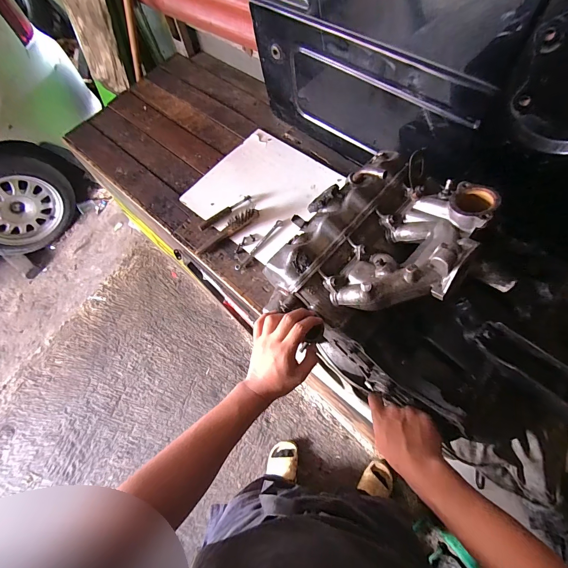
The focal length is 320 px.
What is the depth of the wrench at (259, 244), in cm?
86.7
